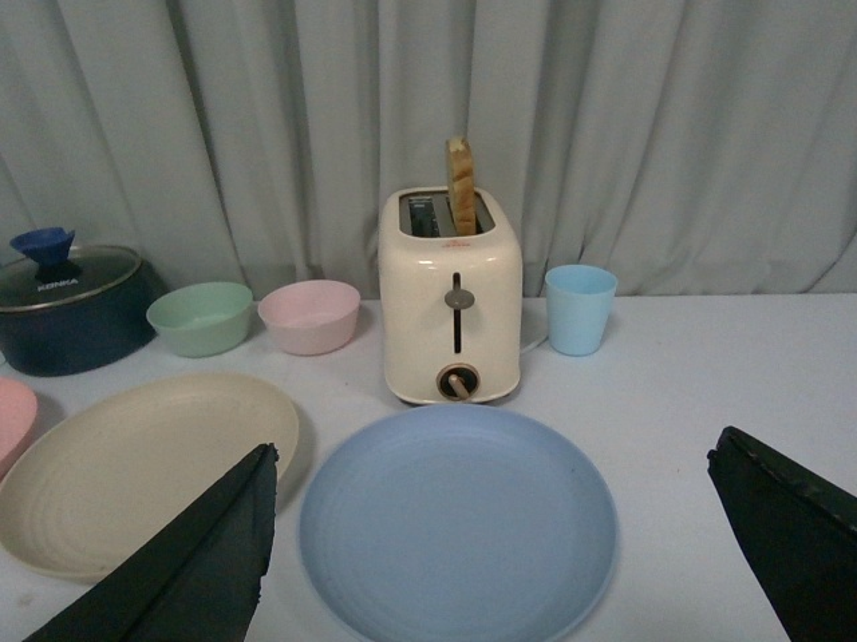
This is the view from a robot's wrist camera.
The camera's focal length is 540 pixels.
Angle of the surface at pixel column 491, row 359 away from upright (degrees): 2 deg
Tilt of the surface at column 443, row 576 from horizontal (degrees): 1 deg
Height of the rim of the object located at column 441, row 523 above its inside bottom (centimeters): 2.1 cm
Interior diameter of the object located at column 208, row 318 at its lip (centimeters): 11.0 cm
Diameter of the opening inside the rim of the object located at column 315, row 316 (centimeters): 10.9 cm
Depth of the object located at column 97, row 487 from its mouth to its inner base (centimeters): 2.2 cm
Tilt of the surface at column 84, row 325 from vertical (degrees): 4 deg
